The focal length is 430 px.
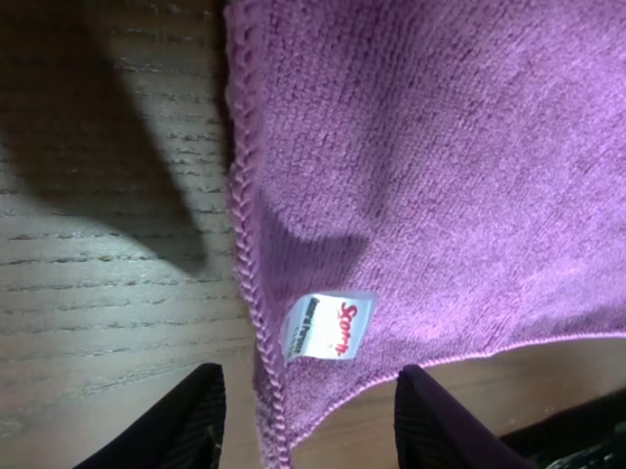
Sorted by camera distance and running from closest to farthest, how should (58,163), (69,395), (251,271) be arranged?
(58,163) < (251,271) < (69,395)

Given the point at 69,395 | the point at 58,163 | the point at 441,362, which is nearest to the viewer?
the point at 58,163

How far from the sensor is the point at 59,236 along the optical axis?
8.2 centimetres

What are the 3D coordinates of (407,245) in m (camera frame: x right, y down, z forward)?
(0.026, 0.003, 0.118)

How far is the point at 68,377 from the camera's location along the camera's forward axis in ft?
0.36

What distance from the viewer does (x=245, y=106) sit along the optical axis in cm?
7.5

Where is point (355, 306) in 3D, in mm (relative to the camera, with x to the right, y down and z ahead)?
(13, 22, 130)

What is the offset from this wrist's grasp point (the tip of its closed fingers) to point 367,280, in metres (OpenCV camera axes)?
(0.018, -0.020, 0.028)

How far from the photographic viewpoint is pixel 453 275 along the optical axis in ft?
0.45

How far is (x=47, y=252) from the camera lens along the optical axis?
0.08m

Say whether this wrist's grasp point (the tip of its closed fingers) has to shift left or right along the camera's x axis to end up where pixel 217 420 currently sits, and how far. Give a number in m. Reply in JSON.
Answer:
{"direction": "left", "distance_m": 0.018}

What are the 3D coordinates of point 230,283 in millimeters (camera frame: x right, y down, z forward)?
(-21, 13, 109)

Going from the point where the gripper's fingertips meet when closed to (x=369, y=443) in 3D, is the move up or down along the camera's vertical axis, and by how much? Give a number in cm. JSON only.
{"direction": "down", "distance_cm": 8.3}

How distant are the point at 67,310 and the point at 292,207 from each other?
2.24 inches

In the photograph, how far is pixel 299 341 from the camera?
0.421ft

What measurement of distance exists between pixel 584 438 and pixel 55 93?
1.508 feet

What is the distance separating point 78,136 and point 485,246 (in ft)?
0.38

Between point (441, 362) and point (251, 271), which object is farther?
point (441, 362)

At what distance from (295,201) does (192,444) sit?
0.05 meters

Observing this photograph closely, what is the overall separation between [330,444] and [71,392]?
0.463ft

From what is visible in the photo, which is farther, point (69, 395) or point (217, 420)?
point (69, 395)

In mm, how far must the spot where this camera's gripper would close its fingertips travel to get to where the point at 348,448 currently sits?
161

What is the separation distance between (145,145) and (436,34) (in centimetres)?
5.8

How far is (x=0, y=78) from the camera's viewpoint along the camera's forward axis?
0.06 m

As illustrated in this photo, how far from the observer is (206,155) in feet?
0.27

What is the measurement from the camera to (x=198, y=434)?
7.6 centimetres
